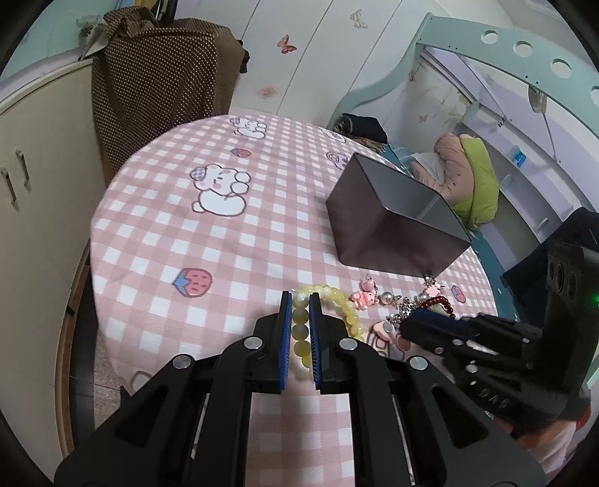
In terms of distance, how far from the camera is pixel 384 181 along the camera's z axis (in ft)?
0.81

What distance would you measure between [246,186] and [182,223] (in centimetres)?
8.1

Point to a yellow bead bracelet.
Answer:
(300, 317)

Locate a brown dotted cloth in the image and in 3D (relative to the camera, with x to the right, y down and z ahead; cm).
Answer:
(161, 86), at (-43.4, -48.4, 50.2)

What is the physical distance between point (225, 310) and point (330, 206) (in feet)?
0.51

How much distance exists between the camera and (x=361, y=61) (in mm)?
1138

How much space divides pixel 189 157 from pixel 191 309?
17.8 cm

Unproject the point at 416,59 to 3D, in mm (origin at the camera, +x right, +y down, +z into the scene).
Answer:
(838, -1303, 1098)

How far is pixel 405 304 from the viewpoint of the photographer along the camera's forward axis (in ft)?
0.65

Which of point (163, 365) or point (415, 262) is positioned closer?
point (163, 365)

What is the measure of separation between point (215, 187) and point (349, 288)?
152 millimetres

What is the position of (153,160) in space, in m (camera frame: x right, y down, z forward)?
(-0.156, -0.086, 0.199)

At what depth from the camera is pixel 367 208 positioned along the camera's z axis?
0.18 metres

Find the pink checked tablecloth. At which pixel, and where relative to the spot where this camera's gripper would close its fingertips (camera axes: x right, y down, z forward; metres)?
[232,240], offset (-0.052, -0.035, 0.043)

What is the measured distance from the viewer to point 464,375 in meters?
0.09

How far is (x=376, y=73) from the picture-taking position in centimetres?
120.9

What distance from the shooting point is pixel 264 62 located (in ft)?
3.54

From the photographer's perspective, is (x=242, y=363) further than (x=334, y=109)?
No

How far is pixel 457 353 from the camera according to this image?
4.01 inches

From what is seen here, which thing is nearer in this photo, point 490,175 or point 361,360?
point 361,360
